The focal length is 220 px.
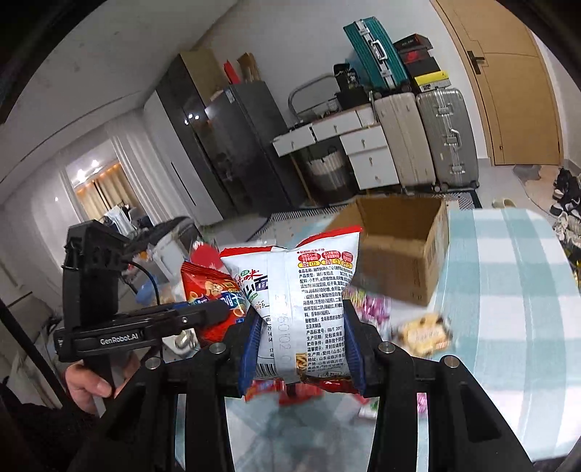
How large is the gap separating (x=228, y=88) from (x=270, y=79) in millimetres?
546

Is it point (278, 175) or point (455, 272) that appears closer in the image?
point (455, 272)

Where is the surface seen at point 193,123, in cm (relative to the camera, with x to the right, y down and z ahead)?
(-149.6, -177.9, 245.7)

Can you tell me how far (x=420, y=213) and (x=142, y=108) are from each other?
4677 mm

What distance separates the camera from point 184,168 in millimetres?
3082

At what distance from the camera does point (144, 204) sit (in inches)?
123.16

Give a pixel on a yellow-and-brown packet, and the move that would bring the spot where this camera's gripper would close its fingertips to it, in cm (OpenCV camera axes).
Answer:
(423, 333), offset (17.1, 7.9, 13.6)

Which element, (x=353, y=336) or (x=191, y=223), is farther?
(x=191, y=223)

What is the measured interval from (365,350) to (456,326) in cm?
28.8

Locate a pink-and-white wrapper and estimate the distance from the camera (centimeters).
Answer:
(370, 305), 34.8 centimeters

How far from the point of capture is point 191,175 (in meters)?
3.100

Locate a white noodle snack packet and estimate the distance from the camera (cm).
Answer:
[290, 290], 10.9 cm

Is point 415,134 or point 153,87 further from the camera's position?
point 153,87

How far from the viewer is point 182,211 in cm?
355.7

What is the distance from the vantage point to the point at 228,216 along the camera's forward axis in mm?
3317

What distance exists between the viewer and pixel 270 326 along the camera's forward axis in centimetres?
10.1

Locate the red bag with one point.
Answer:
(210,290)

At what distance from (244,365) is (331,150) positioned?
87.12 inches

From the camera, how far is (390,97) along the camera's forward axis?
4.206ft

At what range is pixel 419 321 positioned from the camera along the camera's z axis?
0.284 meters

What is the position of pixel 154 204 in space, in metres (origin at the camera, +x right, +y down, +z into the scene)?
(-2.566, -0.833, 3.229)
